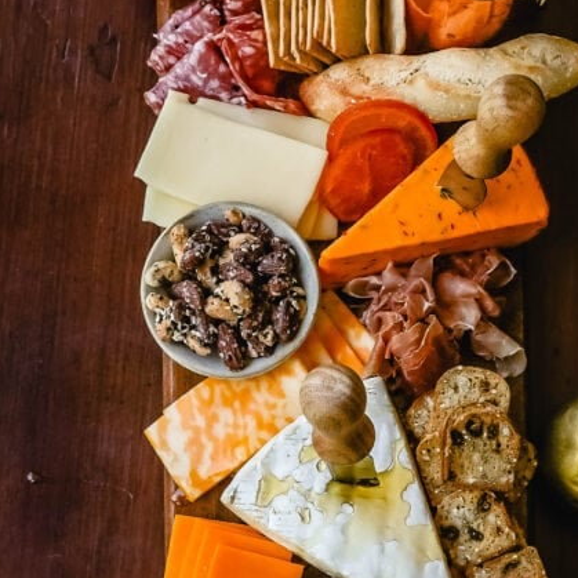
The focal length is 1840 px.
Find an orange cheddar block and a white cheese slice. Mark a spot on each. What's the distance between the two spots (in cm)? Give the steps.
Orange cheddar block: pixel (439, 220), depth ≈ 81.7 cm
White cheese slice: pixel (355, 522), depth ≈ 81.0 cm
Difference in the image plane ≈ 14.0 cm
Depth difference = 81.7 - 81.0 = 0.7 cm
Distance = sqrt(difference in the image plane^2 + depth difference^2) = sqrt(14.0^2 + 0.7^2) = 14.0 cm
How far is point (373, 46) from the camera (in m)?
0.839
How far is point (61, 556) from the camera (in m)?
0.872
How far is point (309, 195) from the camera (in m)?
0.835
